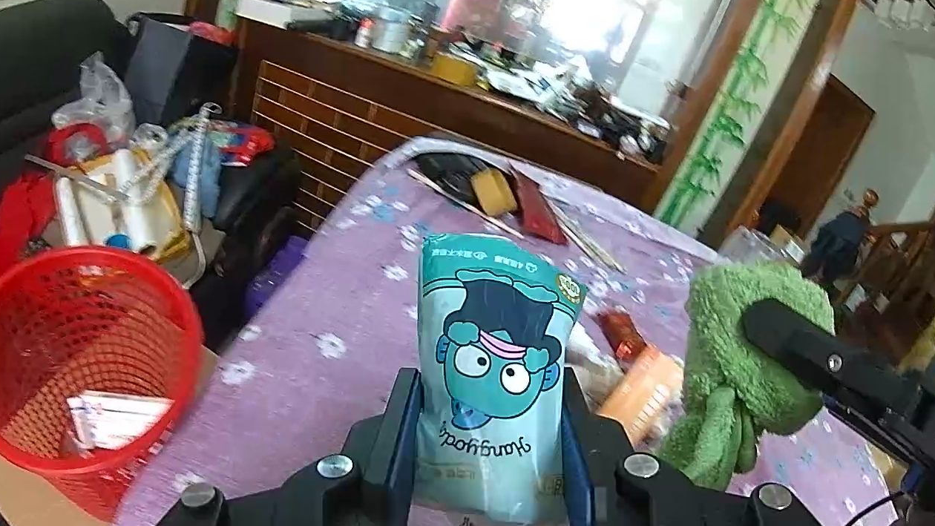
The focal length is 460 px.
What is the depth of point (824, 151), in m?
3.798
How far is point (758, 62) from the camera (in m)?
0.972
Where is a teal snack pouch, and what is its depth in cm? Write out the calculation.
Pixel: (500, 312)
Opposite edges: (421, 372), (562, 385)
Size in the image = √((562 - 421)² + (385 - 372)²) = 142 px
Real size ≈ 3.4 cm
Depth = focal length × real size / size in the image = 460 × 3.4 / 142 = 11.0 cm
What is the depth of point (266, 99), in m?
1.114
